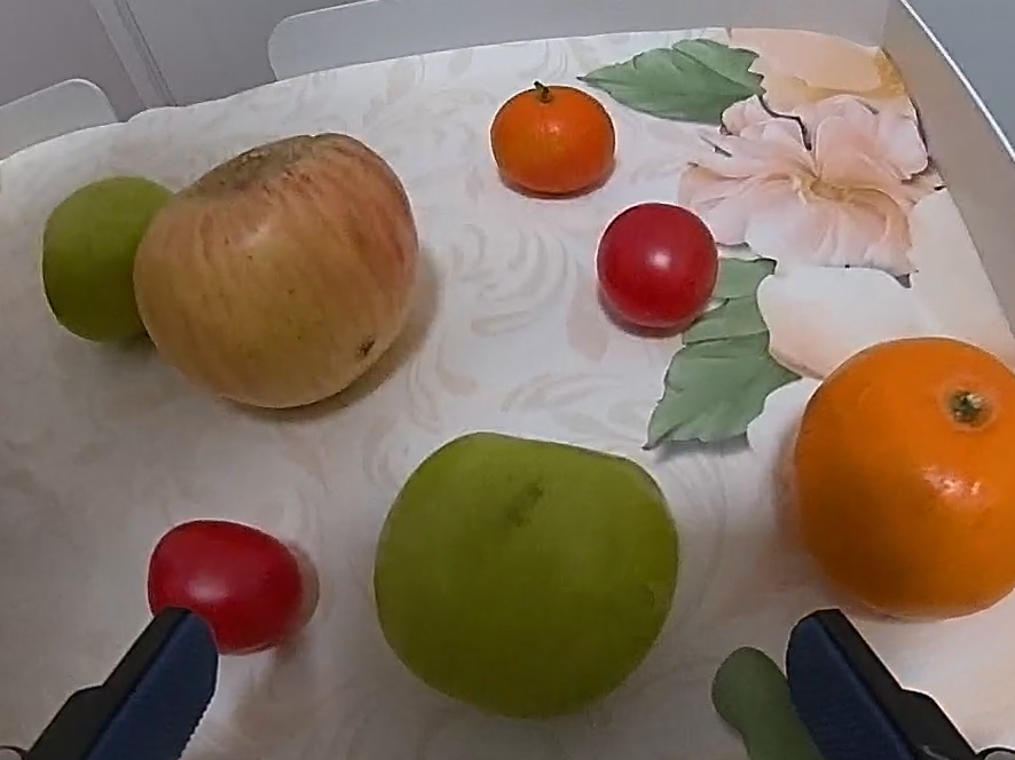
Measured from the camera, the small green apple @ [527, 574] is 100 mm away.
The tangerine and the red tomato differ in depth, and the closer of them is the red tomato.
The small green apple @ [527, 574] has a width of 49 mm.
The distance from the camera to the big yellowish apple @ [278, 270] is 138 mm.
